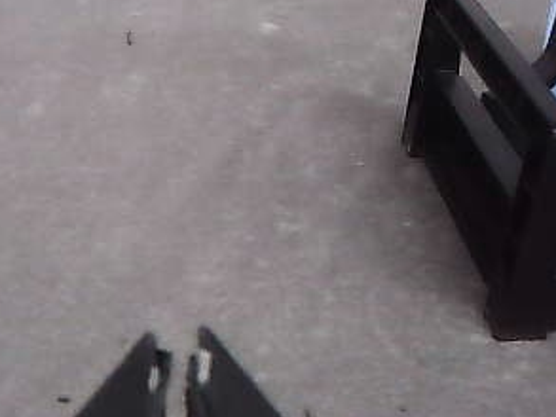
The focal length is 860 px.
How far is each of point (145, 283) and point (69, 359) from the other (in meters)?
0.042

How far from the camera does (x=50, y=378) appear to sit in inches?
10.47

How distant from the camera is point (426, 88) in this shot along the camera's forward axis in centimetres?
36.0

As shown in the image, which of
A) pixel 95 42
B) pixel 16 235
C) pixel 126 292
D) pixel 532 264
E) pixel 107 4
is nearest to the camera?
pixel 532 264

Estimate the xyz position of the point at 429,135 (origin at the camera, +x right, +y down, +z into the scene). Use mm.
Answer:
(62, -30, 364)

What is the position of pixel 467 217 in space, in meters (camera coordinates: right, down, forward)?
(0.068, 0.003, 0.325)

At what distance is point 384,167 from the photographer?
37.0cm

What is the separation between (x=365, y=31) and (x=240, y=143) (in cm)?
13.4

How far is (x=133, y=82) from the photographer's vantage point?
419 mm

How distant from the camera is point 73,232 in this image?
0.323 meters

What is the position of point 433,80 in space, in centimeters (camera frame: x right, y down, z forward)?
(6.2, -5.2, 35.3)

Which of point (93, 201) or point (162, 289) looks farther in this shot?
point (93, 201)

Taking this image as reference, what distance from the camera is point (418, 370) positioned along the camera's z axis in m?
0.280

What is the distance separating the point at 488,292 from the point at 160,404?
0.211 m

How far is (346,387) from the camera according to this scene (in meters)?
0.272

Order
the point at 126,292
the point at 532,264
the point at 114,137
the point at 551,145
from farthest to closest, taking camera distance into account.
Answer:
the point at 114,137
the point at 126,292
the point at 532,264
the point at 551,145

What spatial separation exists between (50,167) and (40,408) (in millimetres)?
129

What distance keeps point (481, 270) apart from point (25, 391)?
0.161m

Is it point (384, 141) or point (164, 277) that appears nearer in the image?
point (164, 277)

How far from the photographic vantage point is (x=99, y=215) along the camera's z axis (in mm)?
332

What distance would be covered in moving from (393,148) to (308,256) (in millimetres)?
84

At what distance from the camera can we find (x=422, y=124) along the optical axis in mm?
367

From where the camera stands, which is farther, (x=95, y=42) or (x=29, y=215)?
(x=95, y=42)
